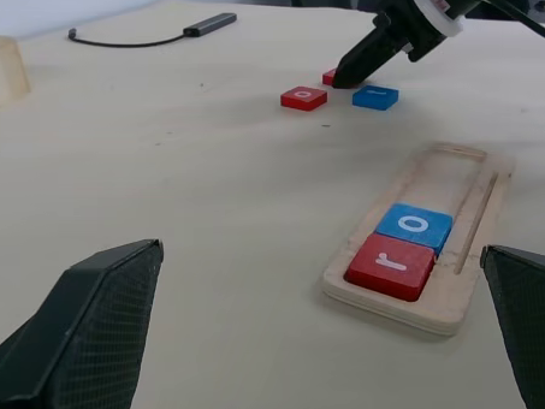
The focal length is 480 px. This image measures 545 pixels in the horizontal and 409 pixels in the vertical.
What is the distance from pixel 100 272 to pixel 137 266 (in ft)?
0.05

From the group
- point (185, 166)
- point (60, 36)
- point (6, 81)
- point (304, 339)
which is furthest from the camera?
point (60, 36)

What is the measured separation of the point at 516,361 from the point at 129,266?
0.07 metres

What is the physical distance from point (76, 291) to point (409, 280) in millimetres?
166

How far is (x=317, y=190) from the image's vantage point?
31.2 centimetres

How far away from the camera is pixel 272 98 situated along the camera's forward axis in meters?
0.46

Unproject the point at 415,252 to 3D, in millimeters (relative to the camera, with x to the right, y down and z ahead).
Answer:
(69, 23, 227)

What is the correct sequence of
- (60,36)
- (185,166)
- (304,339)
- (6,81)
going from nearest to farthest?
1. (304,339)
2. (185,166)
3. (6,81)
4. (60,36)

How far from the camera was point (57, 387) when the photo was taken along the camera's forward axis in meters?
0.06

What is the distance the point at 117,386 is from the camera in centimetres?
7.6

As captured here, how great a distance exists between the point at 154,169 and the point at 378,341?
21.3 centimetres

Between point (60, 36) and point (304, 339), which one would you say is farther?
point (60, 36)

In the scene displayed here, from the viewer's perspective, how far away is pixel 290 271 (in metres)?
0.24

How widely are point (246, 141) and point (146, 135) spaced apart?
0.09m

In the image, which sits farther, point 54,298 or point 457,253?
point 457,253

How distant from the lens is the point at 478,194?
28.9cm

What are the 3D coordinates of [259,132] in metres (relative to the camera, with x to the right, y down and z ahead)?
(-0.011, -0.059, 0.395)

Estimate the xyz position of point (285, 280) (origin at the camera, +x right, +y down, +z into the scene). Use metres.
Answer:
(0.007, 0.039, 0.237)

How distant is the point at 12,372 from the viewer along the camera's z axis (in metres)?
0.06

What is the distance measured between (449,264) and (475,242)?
28 millimetres

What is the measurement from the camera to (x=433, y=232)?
24.0 centimetres

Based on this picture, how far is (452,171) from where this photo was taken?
0.32 metres

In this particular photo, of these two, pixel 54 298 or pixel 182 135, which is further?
pixel 182 135
